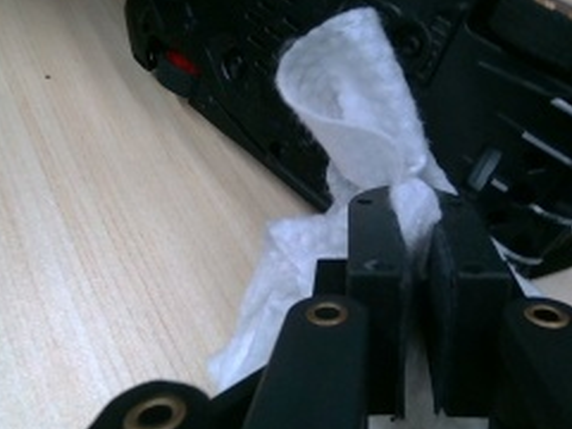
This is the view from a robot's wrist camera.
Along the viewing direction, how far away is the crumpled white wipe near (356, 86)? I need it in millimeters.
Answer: It's roughly 96 mm from the lens.
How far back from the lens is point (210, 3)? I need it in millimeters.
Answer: Point (210, 3) sits about 139 mm away.
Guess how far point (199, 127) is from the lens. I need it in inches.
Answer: Close to 6.5 in.
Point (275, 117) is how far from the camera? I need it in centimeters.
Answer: That's 13.3 cm.
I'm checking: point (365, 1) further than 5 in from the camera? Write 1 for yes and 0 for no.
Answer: 0
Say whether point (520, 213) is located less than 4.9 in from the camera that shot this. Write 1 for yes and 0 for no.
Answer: 1
